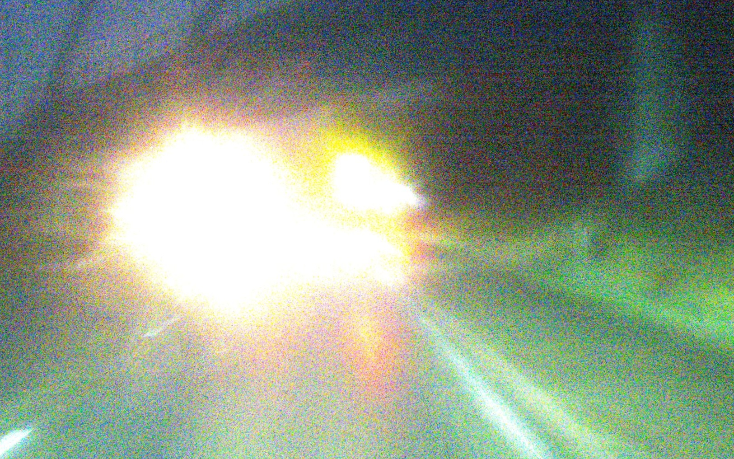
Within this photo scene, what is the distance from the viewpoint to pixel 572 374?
13125mm

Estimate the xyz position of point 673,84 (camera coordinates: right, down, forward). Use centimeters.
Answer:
(573, -269, 2906)

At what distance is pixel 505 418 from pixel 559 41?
33.3 meters

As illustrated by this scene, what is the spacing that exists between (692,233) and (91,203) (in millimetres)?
52288

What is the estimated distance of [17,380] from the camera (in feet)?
46.3

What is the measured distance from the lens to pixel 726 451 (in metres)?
9.15

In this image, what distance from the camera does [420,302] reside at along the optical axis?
2555cm

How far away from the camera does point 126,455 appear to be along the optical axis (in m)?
9.74

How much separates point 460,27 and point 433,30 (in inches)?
31.7

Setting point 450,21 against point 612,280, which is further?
point 450,21

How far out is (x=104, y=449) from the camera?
32.4ft

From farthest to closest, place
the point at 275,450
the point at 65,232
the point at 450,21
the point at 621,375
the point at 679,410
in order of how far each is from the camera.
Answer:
1. the point at 65,232
2. the point at 450,21
3. the point at 621,375
4. the point at 679,410
5. the point at 275,450

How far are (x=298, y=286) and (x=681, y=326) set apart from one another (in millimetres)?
9207

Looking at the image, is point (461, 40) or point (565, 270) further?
point (461, 40)

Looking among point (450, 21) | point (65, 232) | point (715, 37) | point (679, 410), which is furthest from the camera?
point (65, 232)

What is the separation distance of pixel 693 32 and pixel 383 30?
548 inches

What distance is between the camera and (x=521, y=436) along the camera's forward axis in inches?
430

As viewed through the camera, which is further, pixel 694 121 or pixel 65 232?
pixel 65 232

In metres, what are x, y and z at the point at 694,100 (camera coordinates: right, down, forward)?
(6.08, -2.38, 28.90)

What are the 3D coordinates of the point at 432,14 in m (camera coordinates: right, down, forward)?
(1.63, -5.30, 38.57)

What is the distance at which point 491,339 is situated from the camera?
680 inches

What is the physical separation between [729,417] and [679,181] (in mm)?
13932

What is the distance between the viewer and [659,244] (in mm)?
24052
